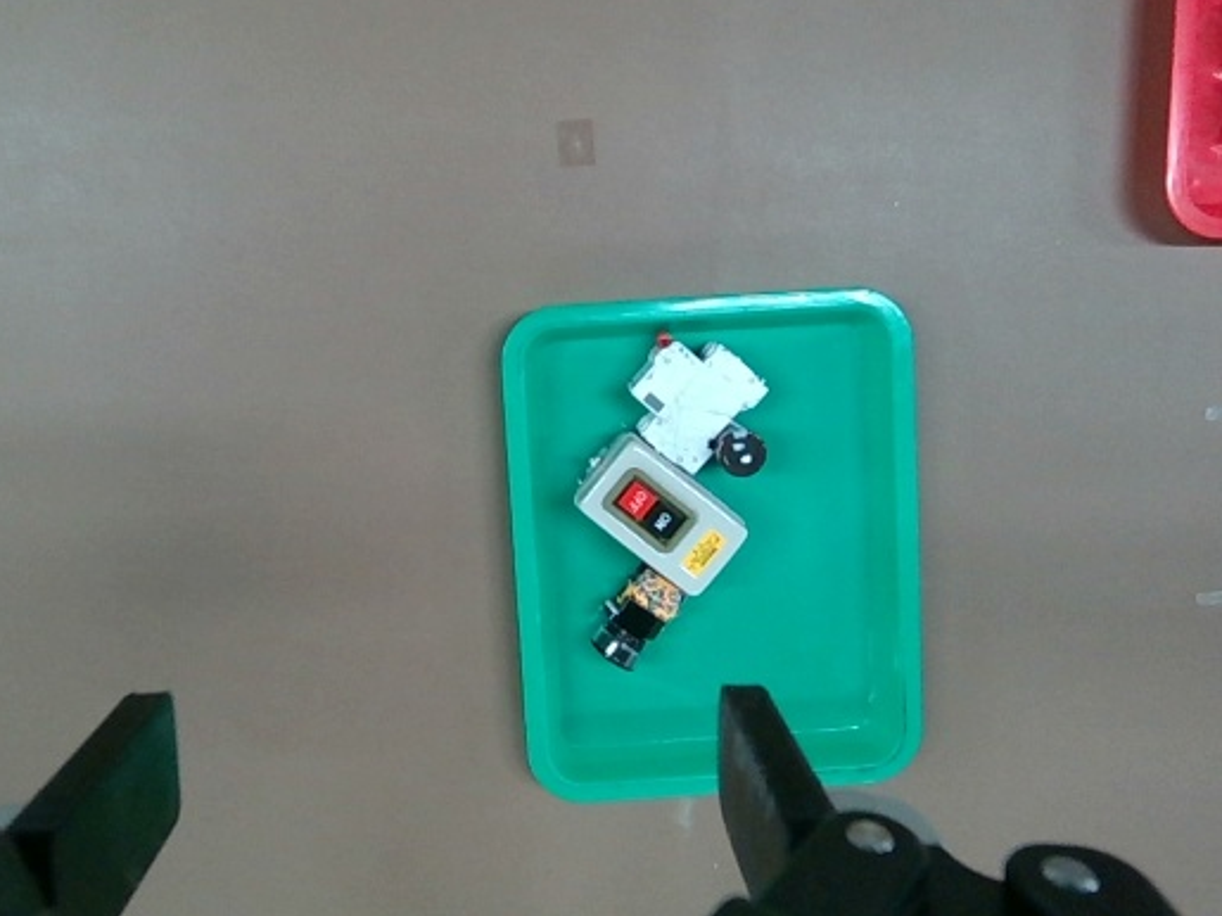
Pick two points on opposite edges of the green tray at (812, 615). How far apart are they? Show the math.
True size ≈ 26.5 cm
Edges: (517, 556), (917, 534)
Apparent size = √((917 - 517)² + (556 - 534)²) = 401 px
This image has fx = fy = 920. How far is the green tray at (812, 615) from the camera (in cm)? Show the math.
Distance = focal length · true size / apparent size = 920 · 26.5 / 401 = 60.8 cm
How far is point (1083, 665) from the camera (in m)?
0.63
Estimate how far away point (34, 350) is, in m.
0.61
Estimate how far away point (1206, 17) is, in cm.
58.4
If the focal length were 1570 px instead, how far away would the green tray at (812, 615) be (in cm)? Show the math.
Distance = focal length · true size / apparent size = 1570 · 26.5 / 401 = 103.8 cm
